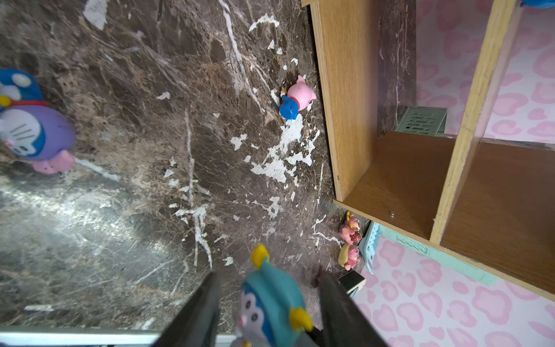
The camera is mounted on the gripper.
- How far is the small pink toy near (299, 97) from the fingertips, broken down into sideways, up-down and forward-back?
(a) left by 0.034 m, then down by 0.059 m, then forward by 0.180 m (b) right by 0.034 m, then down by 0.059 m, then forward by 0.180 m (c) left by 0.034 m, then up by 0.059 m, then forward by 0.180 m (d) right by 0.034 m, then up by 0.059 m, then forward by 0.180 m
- d
